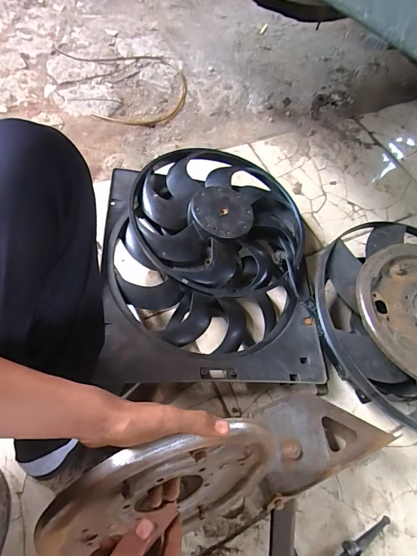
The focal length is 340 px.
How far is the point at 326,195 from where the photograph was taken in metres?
0.883

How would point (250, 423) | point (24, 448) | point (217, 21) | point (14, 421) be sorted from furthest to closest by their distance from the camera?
point (217, 21) → point (24, 448) → point (250, 423) → point (14, 421)

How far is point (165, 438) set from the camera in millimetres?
338

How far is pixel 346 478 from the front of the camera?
0.592 m

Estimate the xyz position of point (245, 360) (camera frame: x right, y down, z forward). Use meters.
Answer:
(0.067, 0.149, 0.612)

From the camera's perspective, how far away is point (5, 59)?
0.995 metres

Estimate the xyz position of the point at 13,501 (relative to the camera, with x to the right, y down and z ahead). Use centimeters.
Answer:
(-30.8, 35.2, 53.5)

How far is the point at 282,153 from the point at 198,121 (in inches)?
10.62

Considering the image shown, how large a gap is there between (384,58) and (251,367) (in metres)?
1.078

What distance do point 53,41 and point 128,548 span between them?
1.349 m

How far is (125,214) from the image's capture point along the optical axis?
27.07 inches

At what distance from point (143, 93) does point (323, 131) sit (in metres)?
0.558

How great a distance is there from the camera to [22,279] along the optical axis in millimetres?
336

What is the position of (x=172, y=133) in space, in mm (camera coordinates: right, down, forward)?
(-101, -410, 962)

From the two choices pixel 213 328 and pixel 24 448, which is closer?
pixel 24 448

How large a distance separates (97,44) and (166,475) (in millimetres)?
1253

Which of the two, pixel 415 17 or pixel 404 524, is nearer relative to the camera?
pixel 415 17

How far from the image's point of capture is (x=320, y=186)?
0.898 metres

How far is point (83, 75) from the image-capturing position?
3.361 ft

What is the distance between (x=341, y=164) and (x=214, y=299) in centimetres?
55.9

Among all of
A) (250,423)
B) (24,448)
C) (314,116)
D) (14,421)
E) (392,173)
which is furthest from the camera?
(314,116)

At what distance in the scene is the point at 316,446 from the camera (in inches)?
21.64
